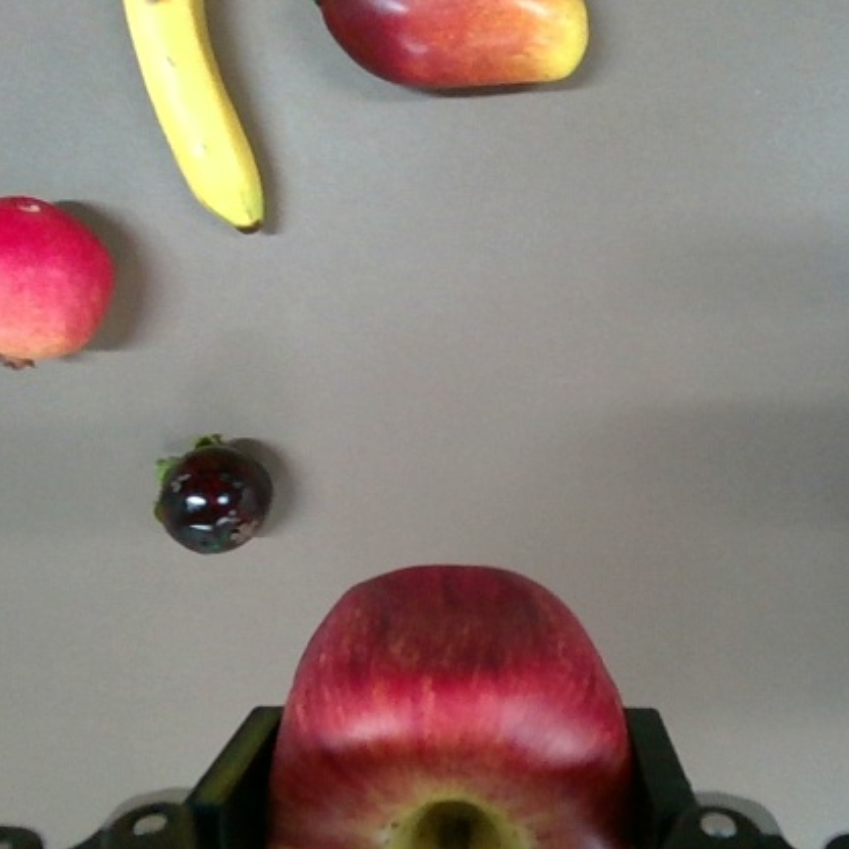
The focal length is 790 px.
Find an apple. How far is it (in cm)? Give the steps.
Location: (453, 764)
Edges: (273, 757), (630, 757)
Apparent size = 630 - 273 = 357 px
Real size: about 6.0 cm
Depth = focal length * real size / apparent size = 790 * 6.0 / 357 = 13.3 cm
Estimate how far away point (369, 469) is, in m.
0.46
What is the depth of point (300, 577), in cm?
48.9
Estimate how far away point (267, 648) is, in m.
0.51
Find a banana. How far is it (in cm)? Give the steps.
Location: (196, 112)
Edges: (155, 110), (224, 91)
Apparent size = sqrt((224 - 155)^2 + (110 - 91)^2) = 72 px
Real size: about 3.3 cm
Depth = focal length * real size / apparent size = 790 * 3.3 / 72 = 36.2 cm
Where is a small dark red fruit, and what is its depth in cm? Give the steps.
Location: (214, 501)
Edges: (165, 529), (259, 462)
Apparent size = sqrt((259 - 165)^2 + (529 - 462)^2) = 115 px
Real size: about 6.1 cm
Depth = focal length * real size / apparent size = 790 * 6.1 / 115 = 41.9 cm
